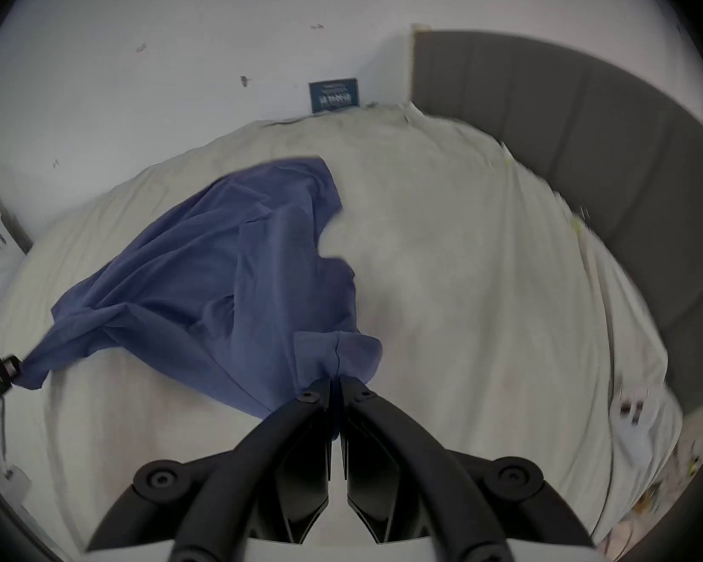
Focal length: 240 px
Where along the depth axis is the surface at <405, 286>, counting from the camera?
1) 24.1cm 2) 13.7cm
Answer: 1
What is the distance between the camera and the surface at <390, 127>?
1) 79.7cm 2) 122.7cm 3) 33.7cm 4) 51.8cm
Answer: 4
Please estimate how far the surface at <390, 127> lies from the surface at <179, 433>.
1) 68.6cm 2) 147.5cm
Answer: 1
